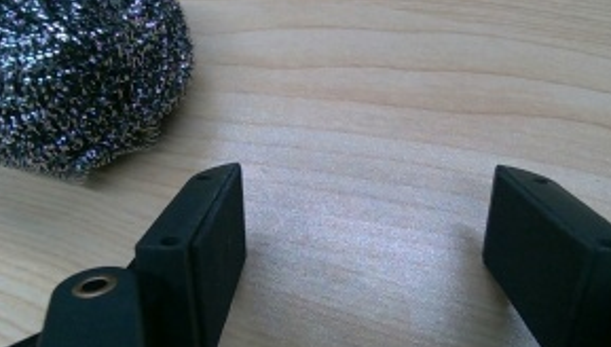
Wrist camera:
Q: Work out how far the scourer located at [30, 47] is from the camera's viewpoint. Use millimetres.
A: 88
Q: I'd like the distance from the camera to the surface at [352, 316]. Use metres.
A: 0.100
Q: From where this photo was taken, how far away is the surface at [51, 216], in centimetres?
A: 11.5
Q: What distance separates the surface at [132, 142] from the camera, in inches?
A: 4.5
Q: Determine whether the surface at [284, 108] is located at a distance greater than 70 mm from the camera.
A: yes
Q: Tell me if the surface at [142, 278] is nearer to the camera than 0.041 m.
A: no
